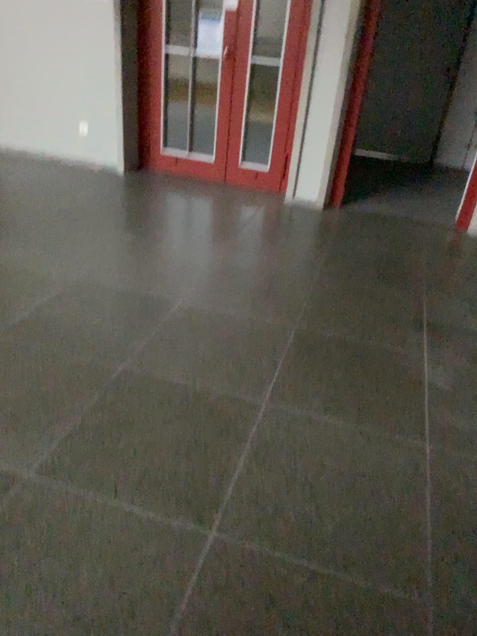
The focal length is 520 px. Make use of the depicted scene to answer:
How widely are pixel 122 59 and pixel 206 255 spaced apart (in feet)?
7.56

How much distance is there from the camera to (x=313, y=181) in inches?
177

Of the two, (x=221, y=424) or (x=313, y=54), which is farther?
(x=313, y=54)

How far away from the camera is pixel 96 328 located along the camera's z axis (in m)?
2.61

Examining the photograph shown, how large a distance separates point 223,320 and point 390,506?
50.9 inches

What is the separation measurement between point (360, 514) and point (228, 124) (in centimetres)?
384

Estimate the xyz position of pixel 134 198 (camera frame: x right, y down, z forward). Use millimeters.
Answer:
(-851, -924, 4309)

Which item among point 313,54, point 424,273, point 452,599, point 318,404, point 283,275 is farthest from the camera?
point 313,54

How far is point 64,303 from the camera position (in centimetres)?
278

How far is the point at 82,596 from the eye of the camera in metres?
1.45

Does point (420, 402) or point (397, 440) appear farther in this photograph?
point (420, 402)

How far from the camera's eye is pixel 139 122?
492 cm

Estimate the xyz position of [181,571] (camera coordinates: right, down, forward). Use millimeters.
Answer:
(-166, 767, 1543)

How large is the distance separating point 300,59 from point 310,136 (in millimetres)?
610

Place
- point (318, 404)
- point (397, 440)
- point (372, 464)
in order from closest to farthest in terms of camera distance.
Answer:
point (372, 464)
point (397, 440)
point (318, 404)

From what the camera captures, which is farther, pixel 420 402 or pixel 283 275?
pixel 283 275

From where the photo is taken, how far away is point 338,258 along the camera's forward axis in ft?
11.9

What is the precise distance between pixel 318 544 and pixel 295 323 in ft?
4.41

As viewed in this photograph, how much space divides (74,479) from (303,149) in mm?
3528

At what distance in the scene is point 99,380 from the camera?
2.26 metres

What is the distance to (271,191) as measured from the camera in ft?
15.9

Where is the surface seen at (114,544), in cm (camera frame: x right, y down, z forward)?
(-38, 71, 160)

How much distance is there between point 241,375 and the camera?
2389 mm
